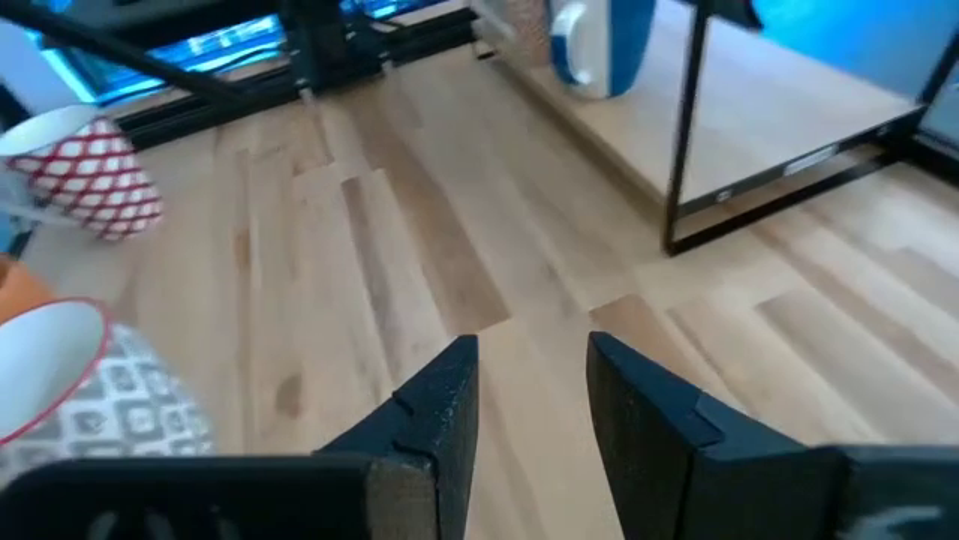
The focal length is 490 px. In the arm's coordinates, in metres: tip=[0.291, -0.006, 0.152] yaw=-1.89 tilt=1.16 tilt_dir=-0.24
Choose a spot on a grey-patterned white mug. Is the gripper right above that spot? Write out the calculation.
Grey-patterned white mug: at (83, 392)
Where the gripper would land: below the image
Error right in the image ≈ -0.201 m
Error up in the image ≈ 0.046 m
Image right, in the arm's axes = (cos(yaw), sin(yaw)) = (cos(-1.89), sin(-1.89)) = (-0.314, -0.949)
Image up, in the arm's axes = (-sin(yaw), cos(yaw)) = (0.949, -0.314)
Move = error right · image right + error up · image up = -0.201 · (-0.314, -0.949) + 0.046 · (0.949, -0.314) = (0.107, 0.176) m
New position = tip + move = (0.291, -0.006) + (0.107, 0.176) = (0.398, 0.170) m
Distance to move = √(0.107² + 0.176²) = 0.206 m
Lined up (within 0.02 m)? 0.206 ≥ 0.02, so no
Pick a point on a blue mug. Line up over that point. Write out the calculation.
Blue mug: at (603, 42)
Where the gripper would land: below the image
Error right in the image ≈ 0.064 m
Error up in the image ≈ 0.310 m
Image right, in the arm's axes = (cos(yaw), sin(yaw)) = (cos(-1.89), sin(-1.89)) = (-0.314, -0.949)
Image up, in the arm's axes = (-sin(yaw), cos(yaw)) = (0.949, -0.314)
Move = error right · image right + error up · image up = 0.064 · (-0.314, -0.949) + 0.310 · (0.949, -0.314) = (0.274, -0.158) m
New position = tip + move = (0.291, -0.006) + (0.274, -0.158) = (0.565, -0.164) m
Distance to move = √(0.274² + (-0.158)²) = 0.316 m
Lined up before the move (within 0.02 m)? 0.316 ≥ 0.02, so no
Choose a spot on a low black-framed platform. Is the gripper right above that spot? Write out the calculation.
Low black-framed platform: at (779, 135)
Where the gripper would land: below the image
Error right in the image ≈ 0.172 m
Error up in the image ≈ 0.239 m
Image right, in the arm's axes = (cos(yaw), sin(yaw)) = (cos(-1.89), sin(-1.89)) = (-0.314, -0.949)
Image up, in the arm's axes = (-sin(yaw), cos(yaw)) = (0.949, -0.314)
Move = error right · image right + error up · image up = 0.172 · (-0.314, -0.949) + 0.239 · (0.949, -0.314) = (0.173, -0.238) m
New position = tip + move = (0.291, -0.006) + (0.173, -0.238) = (0.464, -0.244) m
Distance to move = √(0.173² + (-0.238)²) = 0.294 m
Lined up (within 0.02 m)? 0.294 ≥ 0.02, so no
